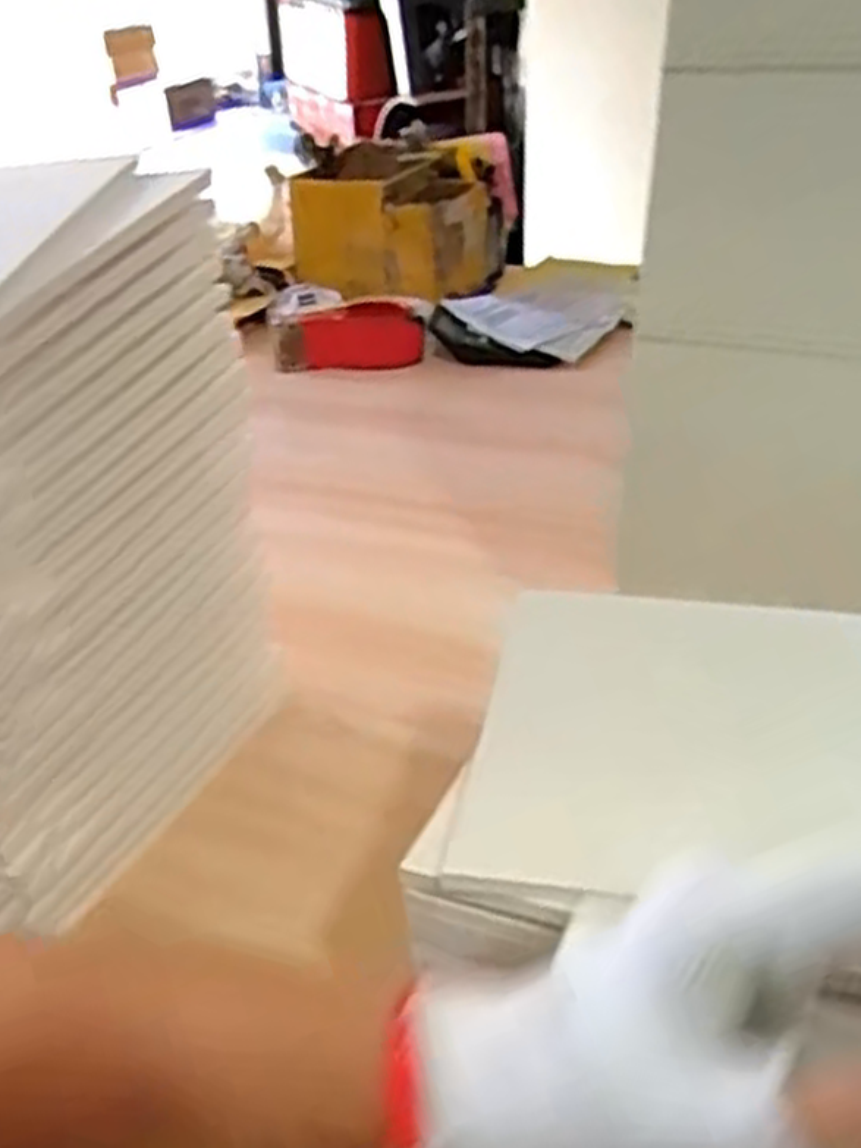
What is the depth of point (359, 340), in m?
1.209
